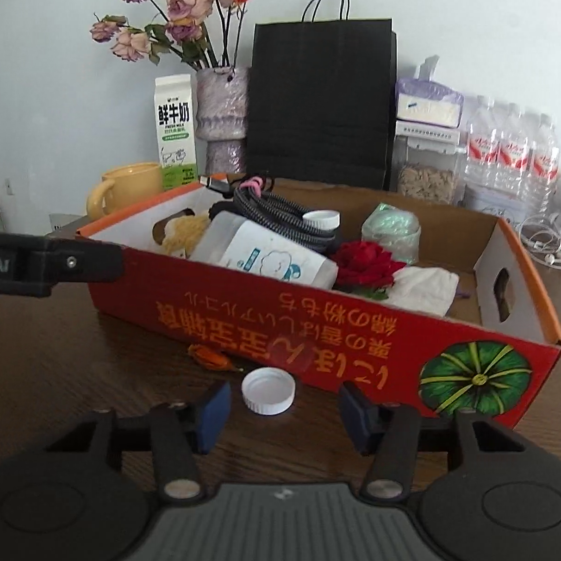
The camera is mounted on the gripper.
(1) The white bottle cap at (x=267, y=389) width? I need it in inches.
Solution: Roughly 1.2in.
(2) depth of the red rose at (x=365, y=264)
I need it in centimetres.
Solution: I'd estimate 24.4cm.
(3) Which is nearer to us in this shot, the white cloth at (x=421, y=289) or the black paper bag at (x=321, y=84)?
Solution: The white cloth, I think.
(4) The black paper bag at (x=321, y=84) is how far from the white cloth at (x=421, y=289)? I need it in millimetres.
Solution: It's about 433mm.
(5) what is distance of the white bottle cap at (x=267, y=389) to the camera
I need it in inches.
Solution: I'd estimate 7.6in.
